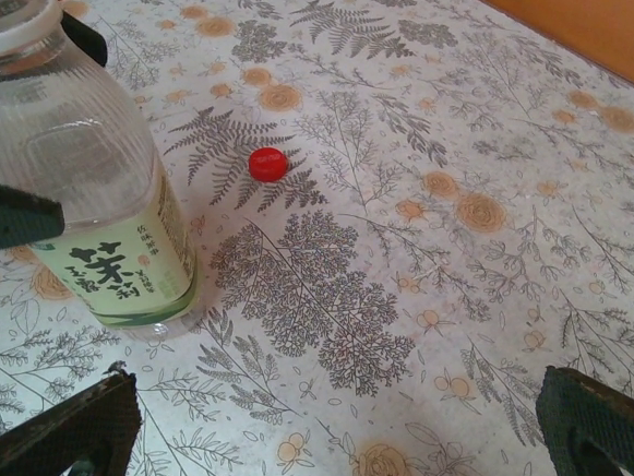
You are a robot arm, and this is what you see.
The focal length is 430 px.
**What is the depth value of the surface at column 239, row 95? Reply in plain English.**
Around 41.1 cm.

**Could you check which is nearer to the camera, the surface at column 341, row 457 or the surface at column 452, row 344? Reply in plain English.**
Pretty sure it's the surface at column 341, row 457.

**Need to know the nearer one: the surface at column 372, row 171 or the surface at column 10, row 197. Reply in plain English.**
The surface at column 10, row 197 is closer.

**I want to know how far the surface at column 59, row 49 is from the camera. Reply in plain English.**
The surface at column 59, row 49 sits about 14.6 cm away.

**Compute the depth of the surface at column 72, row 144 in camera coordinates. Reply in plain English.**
Maybe 15.1 cm.

